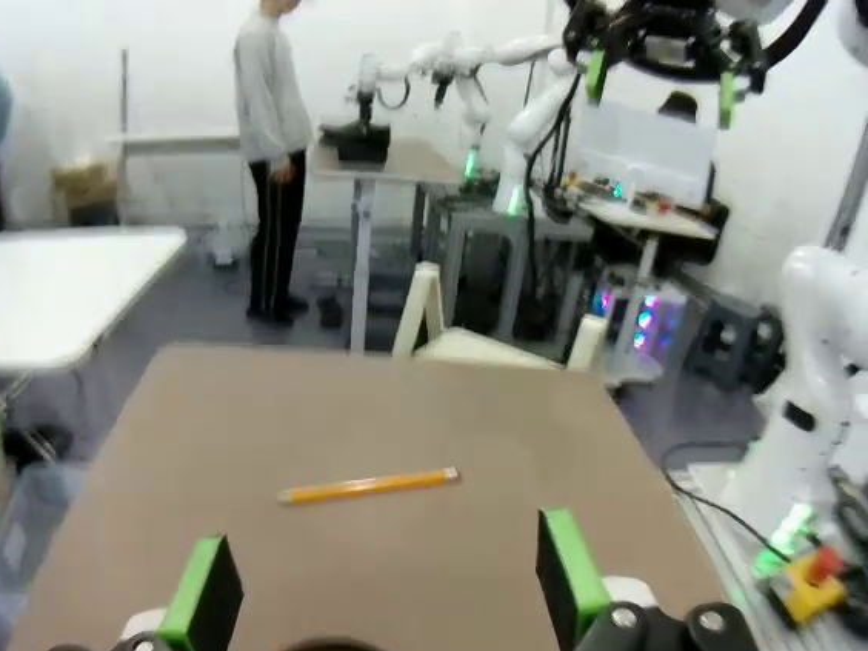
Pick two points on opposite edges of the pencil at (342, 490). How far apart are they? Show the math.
Physical size: about 17.8 cm
Edges: (277, 499), (459, 475)
Apparent size = sqrt((459 - 277)^2 + (499 - 475)^2) = 184 px
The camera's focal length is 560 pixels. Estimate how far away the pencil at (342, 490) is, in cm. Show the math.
Distance = focal length * physical size / apparent size = 560 * 17.8 / 184 = 54.2 cm
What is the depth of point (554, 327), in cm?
253.6
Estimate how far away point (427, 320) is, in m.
1.333
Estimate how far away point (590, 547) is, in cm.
47.5
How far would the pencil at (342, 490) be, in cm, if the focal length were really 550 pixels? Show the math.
Distance = focal length * physical size / apparent size = 550 * 17.8 / 184 = 53.2 cm
